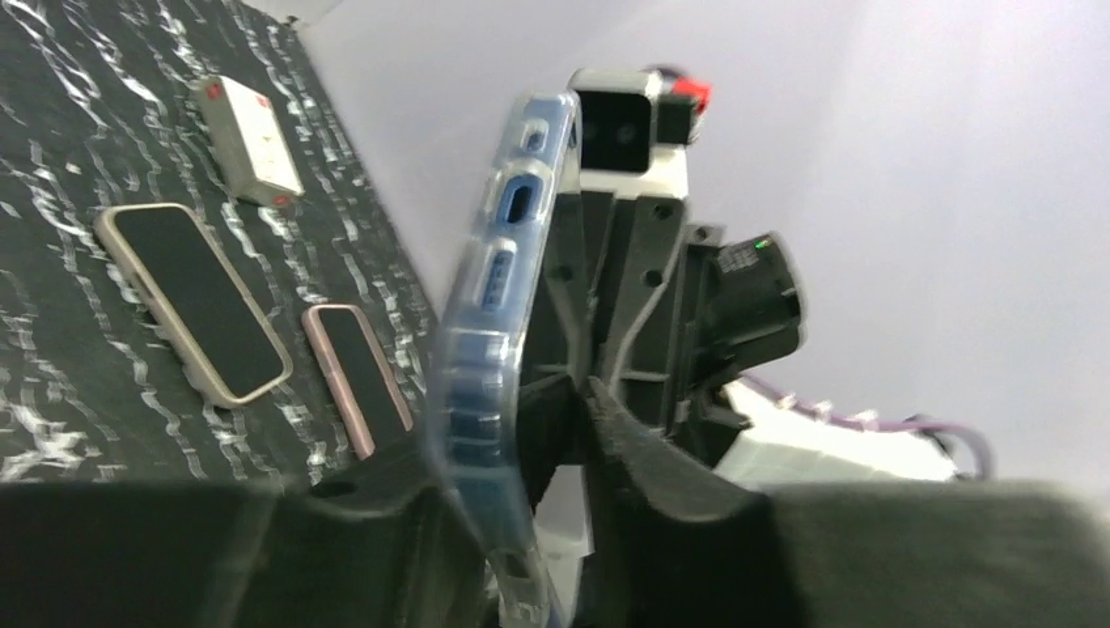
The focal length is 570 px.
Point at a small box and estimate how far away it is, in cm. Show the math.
Location: (237, 110)
Edges: (223, 76), (272, 206)
Span in pixels = √((272 − 223)² + (206 − 76)²) = 139 px
Physical span ≈ 12.0 cm
Depth = focal length × physical span / span in pixels = 570 × 12.0 / 139 = 49.2 cm
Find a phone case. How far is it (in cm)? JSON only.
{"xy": [202, 376], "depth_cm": 37.1}
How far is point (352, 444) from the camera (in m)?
0.49
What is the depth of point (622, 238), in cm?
23.7
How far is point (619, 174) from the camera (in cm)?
26.9
